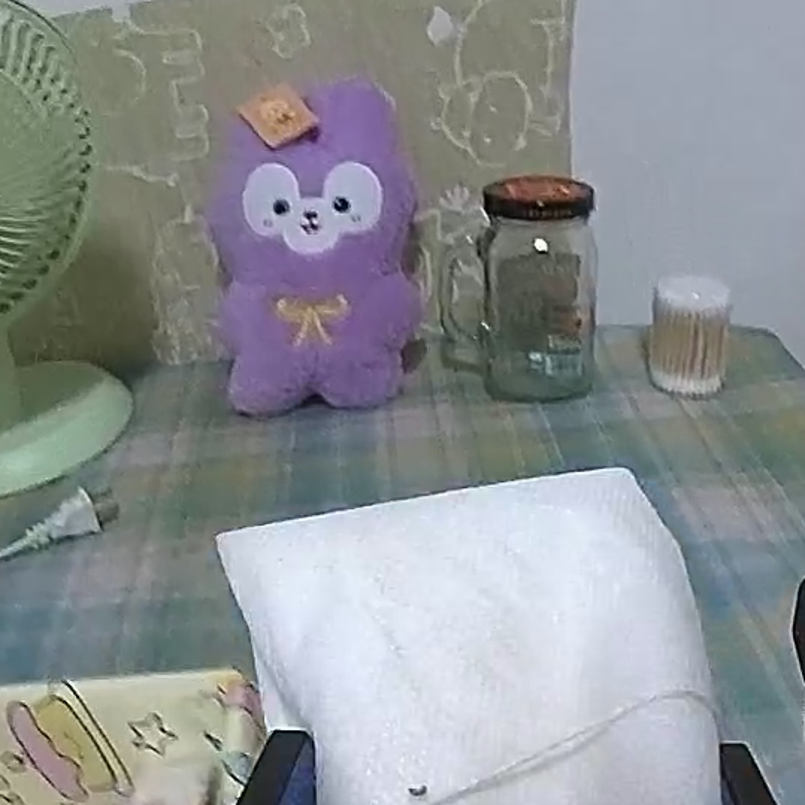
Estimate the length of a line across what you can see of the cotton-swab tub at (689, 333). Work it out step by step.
True size: about 8.5 cm
Edge pixels: (682, 396), (693, 275)
Size in the image = sqrt((693 - 682)^2 + (396 - 275)^2) = 121 px
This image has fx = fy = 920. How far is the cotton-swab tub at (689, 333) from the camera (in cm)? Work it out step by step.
Distance = focal length * true size / size in the image = 920 * 8.5 / 121 = 64.6 cm
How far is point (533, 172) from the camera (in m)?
0.655
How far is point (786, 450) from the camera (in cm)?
57.1
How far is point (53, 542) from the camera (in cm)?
49.3
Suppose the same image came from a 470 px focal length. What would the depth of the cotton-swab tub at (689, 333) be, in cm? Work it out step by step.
Distance = focal length * true size / size in the image = 470 * 8.5 / 121 = 33.0 cm
